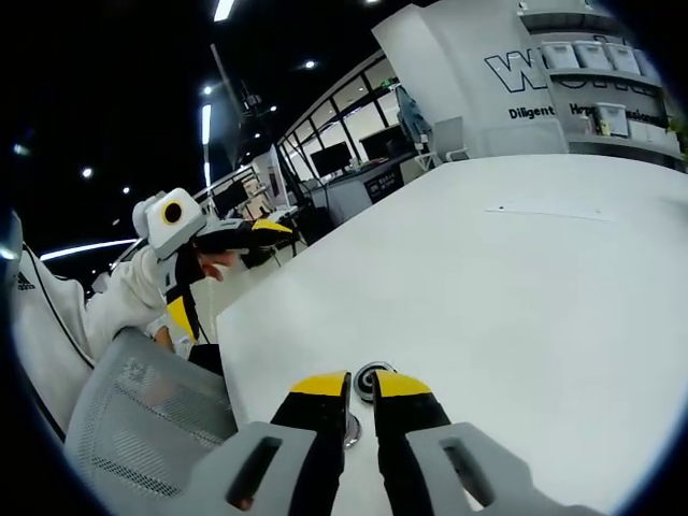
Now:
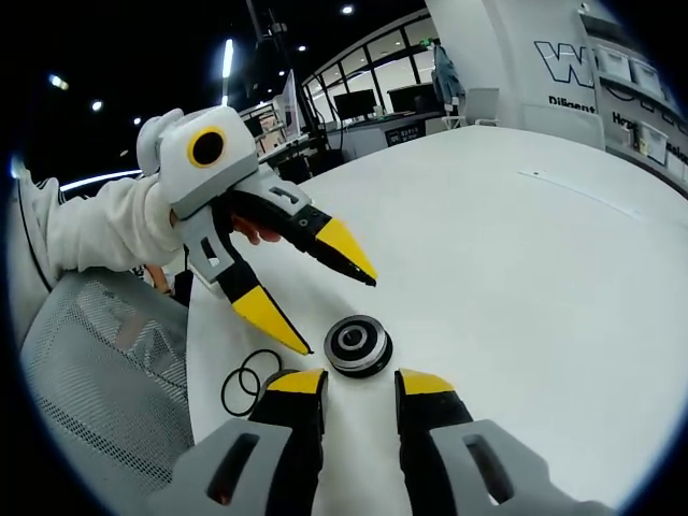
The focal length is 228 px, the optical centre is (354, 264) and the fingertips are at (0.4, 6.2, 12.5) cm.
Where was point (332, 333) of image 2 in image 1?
[358, 376]
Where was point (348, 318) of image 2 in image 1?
[368, 365]
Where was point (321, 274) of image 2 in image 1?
[331, 331]
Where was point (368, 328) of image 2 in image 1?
[381, 368]
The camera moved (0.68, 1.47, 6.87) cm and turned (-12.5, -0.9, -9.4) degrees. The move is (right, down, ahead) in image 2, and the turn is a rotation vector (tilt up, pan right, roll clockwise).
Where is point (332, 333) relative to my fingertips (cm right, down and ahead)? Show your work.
Match in image 1: (358, 376)
Lens distortion: too large to triangulate
Depth by eye ≈ 14.8 cm
Right of the camera ≈ -1.5 cm
Down from the camera ≈ 4.7 cm
Offset = (right, down, depth) - fingertips = (-1.5, 4.7, 14.8) - (0.4, 6.2, 12.5) = (-1.9, -1.5, 2.3) cm
Would closing now pinch that exact spot? no
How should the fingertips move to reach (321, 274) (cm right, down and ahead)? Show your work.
Match in image 1: (331, 331)
Lens distortion: small
Corrected for the turn = (331, 331) rotated by (12.5, 0.9, 9.4) degrees = (329, 275)
Parallax in x = 329 - 321 = 8 px, too small to triangulate
Depth by eye ≈ 23.6 cm
Right of the camera = (x - centre x) · depth / focal length = (321 - 354) · 23.6 / 228 = -3.4 cm
Down from the camera = (y - centre y) · depth / focal length = (274 - 264) · 23.6 / 228 = 1.0 cm
Offset = (right, down, depth) - fingertips = (-3.4, 1.0, 23.6) - (0.4, 6.2, 12.5) = (-3.8, -5.2, 11.1) cm
Would closing now pinch that exact spot? no
